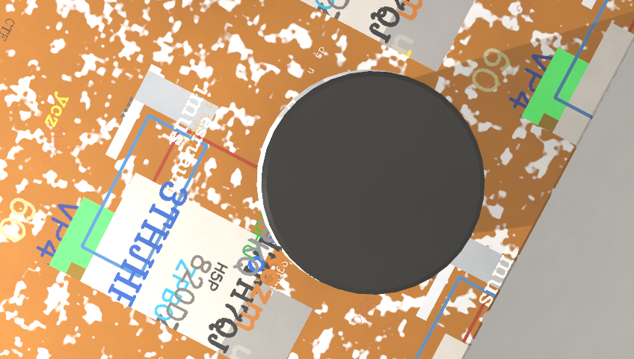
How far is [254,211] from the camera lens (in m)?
0.331

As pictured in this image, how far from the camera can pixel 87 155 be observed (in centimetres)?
33.0

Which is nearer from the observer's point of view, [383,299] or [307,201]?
[307,201]

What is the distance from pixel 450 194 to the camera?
201 mm

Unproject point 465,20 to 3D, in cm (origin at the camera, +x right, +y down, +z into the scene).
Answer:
(8.1, -8.7, 32.7)

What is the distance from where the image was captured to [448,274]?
0.332 m

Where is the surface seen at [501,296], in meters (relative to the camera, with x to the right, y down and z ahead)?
(0.350, 0.222, 1.135)

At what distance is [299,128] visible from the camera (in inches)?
7.88

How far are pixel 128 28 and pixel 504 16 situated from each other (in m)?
0.206

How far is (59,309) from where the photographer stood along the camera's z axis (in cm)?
33.3

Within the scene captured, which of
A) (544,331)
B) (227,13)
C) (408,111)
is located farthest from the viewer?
(544,331)

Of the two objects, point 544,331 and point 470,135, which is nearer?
point 470,135

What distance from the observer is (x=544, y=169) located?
330 mm

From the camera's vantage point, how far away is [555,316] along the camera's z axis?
2.964ft

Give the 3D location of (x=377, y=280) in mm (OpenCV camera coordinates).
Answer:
(21, 34, 202)

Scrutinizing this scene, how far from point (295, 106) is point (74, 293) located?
0.667ft

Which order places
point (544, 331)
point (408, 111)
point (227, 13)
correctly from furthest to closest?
point (544, 331) > point (227, 13) > point (408, 111)

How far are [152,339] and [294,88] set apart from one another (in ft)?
0.526

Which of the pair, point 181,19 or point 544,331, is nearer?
point 181,19

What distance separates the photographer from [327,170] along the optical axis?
20.1 centimetres

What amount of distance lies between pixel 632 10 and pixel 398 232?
0.222 m

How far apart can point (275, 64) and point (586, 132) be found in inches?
38.15
